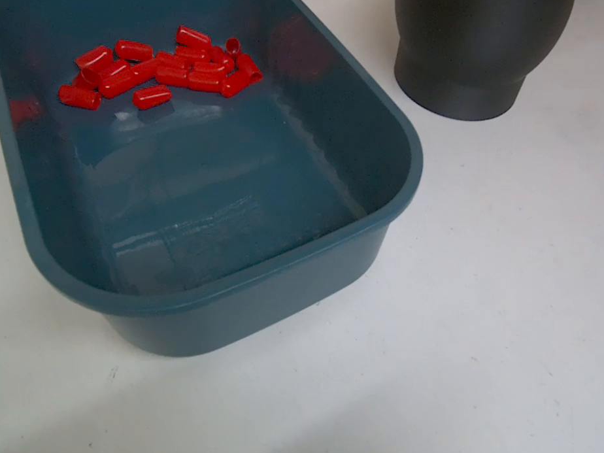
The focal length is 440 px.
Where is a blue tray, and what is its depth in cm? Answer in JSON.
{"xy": [202, 212], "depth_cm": 24.8}
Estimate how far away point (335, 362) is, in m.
0.208
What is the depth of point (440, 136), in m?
0.311
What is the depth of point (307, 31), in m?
0.261
